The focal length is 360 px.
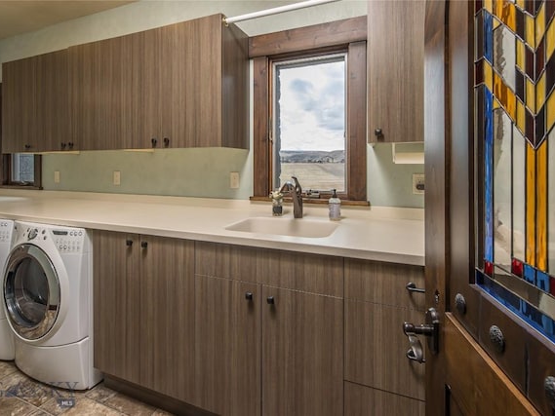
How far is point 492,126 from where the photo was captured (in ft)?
1.73

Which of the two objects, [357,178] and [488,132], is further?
[357,178]

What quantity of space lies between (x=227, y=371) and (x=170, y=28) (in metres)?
1.93

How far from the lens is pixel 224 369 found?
156cm

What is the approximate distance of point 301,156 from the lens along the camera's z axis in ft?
7.31

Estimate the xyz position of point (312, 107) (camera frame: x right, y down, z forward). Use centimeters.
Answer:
(21, -61, 217)

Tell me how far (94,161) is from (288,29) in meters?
1.89

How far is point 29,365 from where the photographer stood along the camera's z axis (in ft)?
6.66

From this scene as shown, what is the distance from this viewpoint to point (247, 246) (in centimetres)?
148

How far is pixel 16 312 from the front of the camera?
206 centimetres

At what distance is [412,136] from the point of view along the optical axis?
5.18 ft

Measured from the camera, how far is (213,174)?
2.46m

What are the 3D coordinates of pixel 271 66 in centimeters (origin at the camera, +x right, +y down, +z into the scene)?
(-4, -89, 224)

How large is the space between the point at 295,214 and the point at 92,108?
1588 millimetres

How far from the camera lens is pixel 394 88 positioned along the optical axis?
158cm

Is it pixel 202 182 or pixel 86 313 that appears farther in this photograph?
pixel 202 182

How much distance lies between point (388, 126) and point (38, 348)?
85.8 inches

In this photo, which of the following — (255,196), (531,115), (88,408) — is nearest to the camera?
(531,115)

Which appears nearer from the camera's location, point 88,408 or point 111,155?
point 88,408

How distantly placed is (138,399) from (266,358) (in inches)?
35.5

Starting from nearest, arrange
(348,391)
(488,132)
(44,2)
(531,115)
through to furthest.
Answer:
1. (531,115)
2. (488,132)
3. (348,391)
4. (44,2)

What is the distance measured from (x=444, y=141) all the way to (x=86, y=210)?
7.32 feet

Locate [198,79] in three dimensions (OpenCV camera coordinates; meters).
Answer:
(-0.45, -0.74, 2.05)
